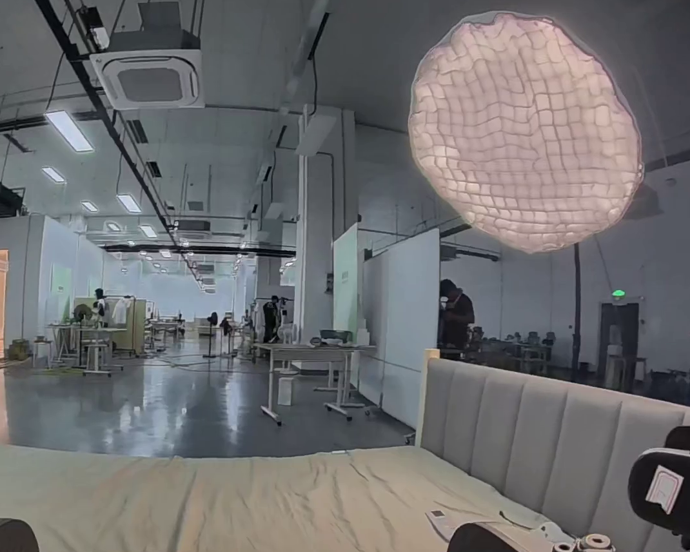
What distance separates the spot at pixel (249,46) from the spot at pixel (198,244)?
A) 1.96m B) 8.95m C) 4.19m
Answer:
C) 4.19m
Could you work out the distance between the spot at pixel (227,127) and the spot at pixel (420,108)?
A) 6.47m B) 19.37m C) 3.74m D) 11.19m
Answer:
A) 6.47m
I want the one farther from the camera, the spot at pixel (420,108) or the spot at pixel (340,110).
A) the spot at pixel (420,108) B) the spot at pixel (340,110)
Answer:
B) the spot at pixel (340,110)
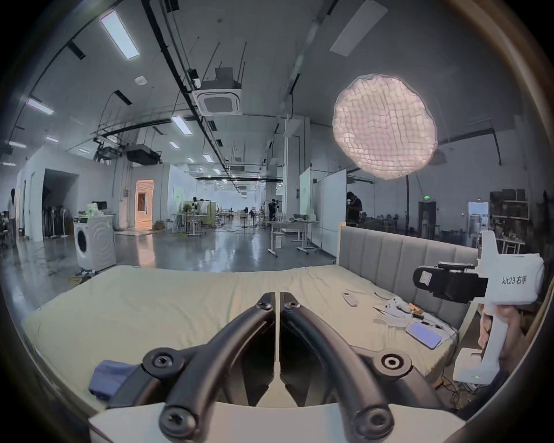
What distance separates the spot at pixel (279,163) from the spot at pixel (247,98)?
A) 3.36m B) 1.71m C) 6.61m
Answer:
A) 3.36m
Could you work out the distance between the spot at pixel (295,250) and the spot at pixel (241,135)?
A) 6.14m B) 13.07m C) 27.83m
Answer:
A) 6.14m
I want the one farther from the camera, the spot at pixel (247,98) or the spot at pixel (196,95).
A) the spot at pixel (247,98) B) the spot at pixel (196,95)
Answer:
A) the spot at pixel (247,98)
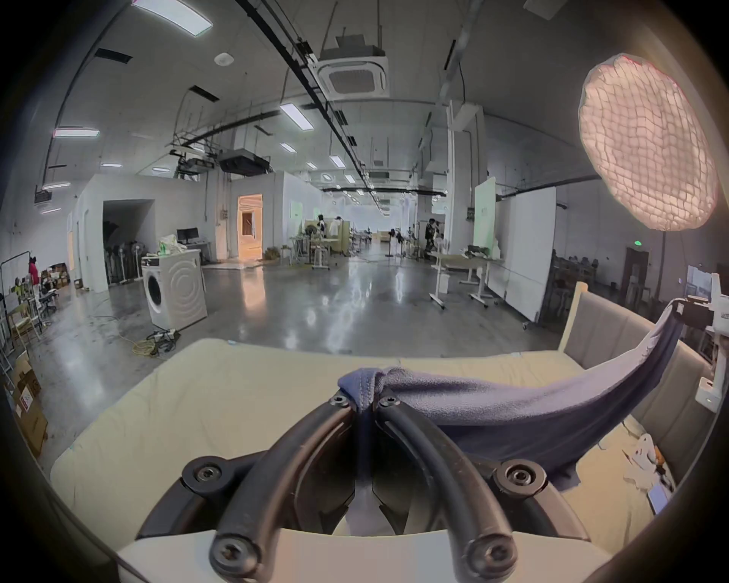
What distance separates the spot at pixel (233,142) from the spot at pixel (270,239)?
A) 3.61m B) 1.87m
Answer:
A) 3.61m
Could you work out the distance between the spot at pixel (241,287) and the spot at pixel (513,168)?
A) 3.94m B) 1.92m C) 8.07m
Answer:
C) 8.07m
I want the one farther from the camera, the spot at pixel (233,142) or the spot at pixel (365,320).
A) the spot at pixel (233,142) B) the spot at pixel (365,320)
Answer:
A) the spot at pixel (233,142)
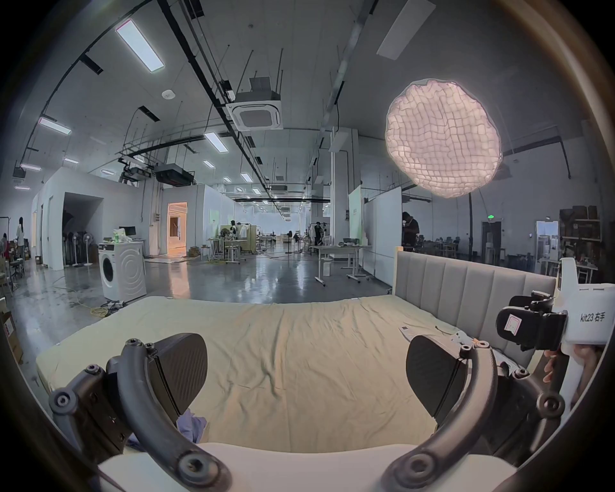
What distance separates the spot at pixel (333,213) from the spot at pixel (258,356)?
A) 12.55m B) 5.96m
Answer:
B) 5.96m
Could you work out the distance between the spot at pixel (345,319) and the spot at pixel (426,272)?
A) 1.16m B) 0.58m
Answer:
B) 0.58m
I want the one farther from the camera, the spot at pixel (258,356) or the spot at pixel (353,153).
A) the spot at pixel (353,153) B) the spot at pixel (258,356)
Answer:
A) the spot at pixel (353,153)
